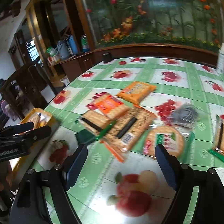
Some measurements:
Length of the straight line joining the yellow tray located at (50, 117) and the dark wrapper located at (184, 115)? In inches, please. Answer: Around 14.1 in.
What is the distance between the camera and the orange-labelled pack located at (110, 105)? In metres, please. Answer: 0.273 m from the camera.
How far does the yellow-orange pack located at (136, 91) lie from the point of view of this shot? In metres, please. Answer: The yellow-orange pack located at (136, 91) sits about 0.290 m away.
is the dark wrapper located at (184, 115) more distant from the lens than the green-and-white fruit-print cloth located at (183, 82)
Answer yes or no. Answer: No
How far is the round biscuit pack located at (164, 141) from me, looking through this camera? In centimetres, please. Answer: It's roughly 16.8 cm from the lens.
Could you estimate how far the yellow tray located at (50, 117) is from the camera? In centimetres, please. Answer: About 29.5 cm.
